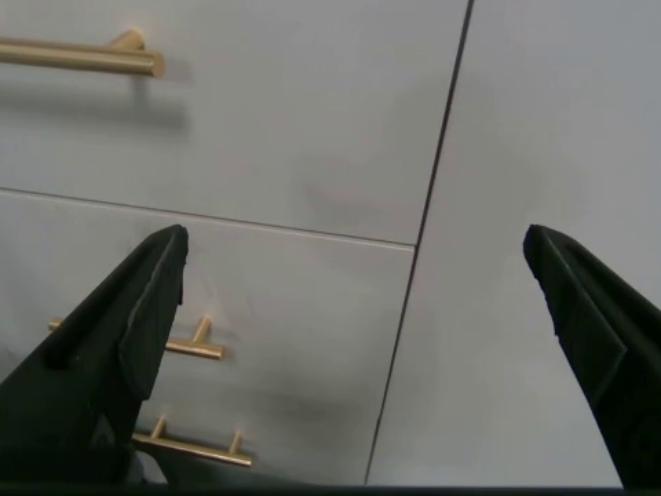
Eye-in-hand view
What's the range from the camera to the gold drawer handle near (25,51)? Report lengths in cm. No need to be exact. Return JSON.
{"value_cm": 18}

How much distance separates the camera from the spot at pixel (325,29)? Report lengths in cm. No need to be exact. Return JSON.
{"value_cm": 18}

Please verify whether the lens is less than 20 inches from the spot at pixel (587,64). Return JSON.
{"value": true}

